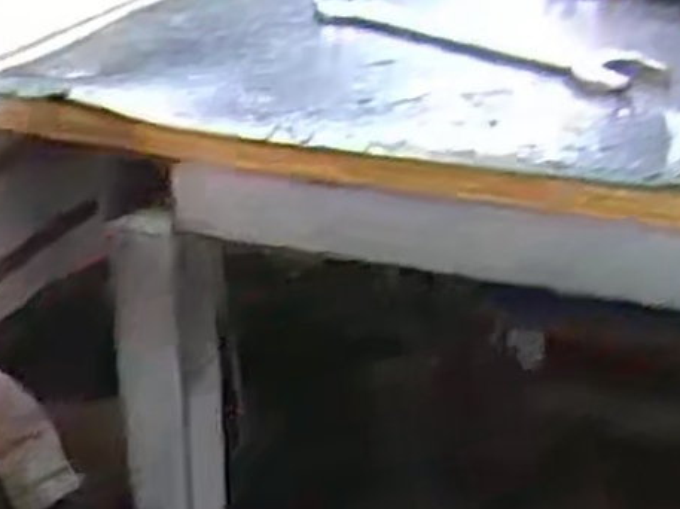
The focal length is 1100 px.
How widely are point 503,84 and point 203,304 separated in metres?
0.139

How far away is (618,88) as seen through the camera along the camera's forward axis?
391 mm

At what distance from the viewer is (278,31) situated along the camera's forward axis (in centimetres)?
46.7

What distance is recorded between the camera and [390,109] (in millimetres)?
371

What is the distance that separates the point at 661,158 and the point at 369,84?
0.378 ft

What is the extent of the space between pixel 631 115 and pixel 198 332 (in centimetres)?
18.0

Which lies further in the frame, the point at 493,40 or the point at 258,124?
the point at 493,40

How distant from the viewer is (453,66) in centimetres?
41.4

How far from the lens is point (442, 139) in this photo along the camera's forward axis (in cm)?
34.5

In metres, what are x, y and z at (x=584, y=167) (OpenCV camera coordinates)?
(0.072, -0.026, 0.325)

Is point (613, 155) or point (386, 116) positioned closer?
point (613, 155)

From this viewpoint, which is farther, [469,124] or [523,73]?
[523,73]

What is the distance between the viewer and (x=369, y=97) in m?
0.382

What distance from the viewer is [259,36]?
1.507ft

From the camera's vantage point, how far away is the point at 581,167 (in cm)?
32.4

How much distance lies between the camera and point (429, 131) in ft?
1.150

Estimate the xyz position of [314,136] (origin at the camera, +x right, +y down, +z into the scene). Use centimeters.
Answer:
(-0.8, -3.8, 35.0)

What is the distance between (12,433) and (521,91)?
677mm

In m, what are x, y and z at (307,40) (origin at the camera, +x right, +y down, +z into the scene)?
(-0.014, -0.088, 0.454)

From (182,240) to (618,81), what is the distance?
0.166 meters

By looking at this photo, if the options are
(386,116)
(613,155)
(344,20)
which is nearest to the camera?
(613,155)

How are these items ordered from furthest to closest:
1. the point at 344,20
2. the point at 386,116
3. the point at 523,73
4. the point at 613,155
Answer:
the point at 344,20 → the point at 523,73 → the point at 386,116 → the point at 613,155

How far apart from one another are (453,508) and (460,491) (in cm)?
2.4
